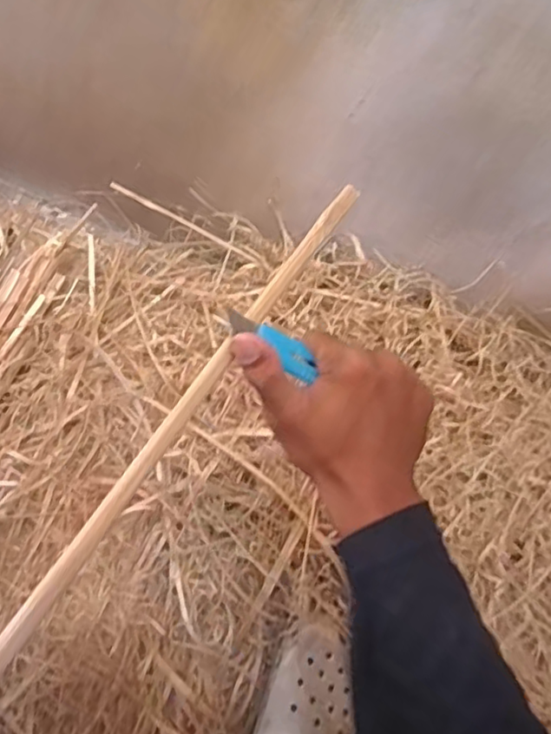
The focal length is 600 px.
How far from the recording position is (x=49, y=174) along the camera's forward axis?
1.048 m

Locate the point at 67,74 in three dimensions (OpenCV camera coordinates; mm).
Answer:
(-324, -457, 852)

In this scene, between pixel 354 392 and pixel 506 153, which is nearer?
pixel 354 392

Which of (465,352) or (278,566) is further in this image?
(465,352)

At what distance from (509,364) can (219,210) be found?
478 mm

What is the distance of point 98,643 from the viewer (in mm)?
728

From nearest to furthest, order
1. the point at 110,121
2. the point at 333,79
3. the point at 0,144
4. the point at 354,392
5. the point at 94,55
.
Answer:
the point at 354,392 < the point at 333,79 < the point at 94,55 < the point at 110,121 < the point at 0,144

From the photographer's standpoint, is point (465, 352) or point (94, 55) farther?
point (465, 352)

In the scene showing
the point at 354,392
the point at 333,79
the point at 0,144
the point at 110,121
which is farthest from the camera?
the point at 0,144

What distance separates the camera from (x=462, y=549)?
2.741 feet

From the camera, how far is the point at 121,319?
0.925 metres

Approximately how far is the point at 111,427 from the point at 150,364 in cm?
10.5

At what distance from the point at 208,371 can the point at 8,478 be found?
0.595m

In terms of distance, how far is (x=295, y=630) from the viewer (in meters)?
0.746

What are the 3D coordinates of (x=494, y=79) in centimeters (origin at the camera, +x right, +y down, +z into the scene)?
(23.7, -31.6, 65.1)

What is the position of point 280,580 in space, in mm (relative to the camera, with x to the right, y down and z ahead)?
(0, 242, 762)

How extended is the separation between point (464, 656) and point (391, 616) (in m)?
0.036

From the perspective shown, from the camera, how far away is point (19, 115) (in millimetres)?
959

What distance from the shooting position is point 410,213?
859 millimetres

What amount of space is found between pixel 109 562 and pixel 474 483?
1.562 ft

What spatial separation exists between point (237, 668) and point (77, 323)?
49.0 cm

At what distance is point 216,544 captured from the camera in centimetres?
75.2

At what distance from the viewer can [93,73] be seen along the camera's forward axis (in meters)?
0.828
